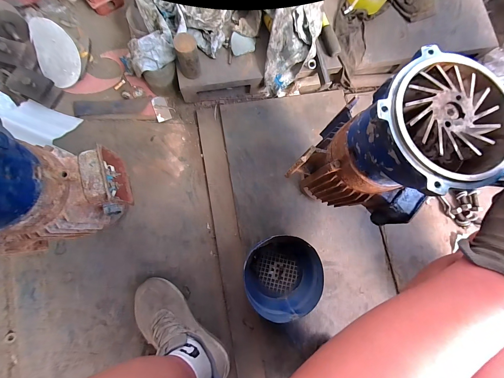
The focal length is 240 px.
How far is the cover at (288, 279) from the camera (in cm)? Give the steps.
Edge pixels: (283, 235), (283, 323)
Real size ≈ 22.6 cm
Apparent size = 323 - 235 = 88 px
Distance = focal length * real size / apparent size = 240 * 22.6 / 88 = 61.6 cm
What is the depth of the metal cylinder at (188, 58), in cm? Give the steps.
Edge pixels: (182, 32), (191, 79)
Real size ≈ 11.7 cm
Apparent size = sqrt((191 - 182)^2 + (79 - 32)^2) = 48 px
Distance = focal length * real size / apparent size = 240 * 11.7 / 48 = 58.5 cm
